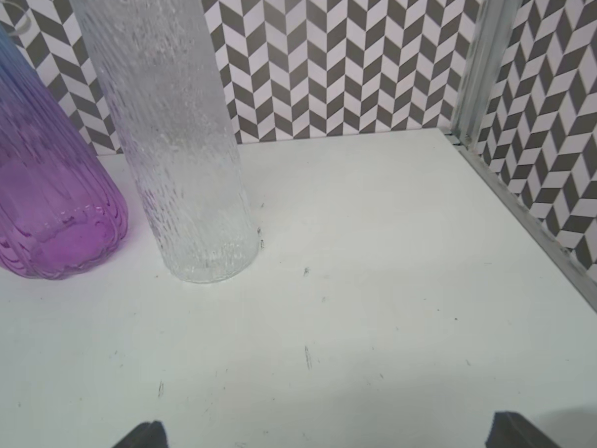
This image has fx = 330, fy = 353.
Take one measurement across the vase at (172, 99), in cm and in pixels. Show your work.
Real span: about 7.0 cm
Opposite edges: (114, 120), (221, 83)
Span in the image = sqrt((221 - 114)^2 + (120 - 83)^2) = 113 px
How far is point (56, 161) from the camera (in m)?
0.24
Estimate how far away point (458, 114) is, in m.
0.52
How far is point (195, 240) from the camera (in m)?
0.26
